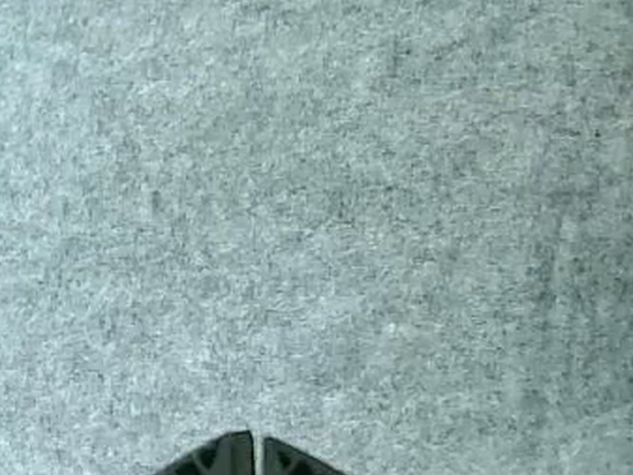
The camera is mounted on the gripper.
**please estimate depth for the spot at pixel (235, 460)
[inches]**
About 4.9in.

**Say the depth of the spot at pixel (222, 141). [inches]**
About 11.5in.

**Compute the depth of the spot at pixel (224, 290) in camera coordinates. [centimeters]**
About 27.7cm.

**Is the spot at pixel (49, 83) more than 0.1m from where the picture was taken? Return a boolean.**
True

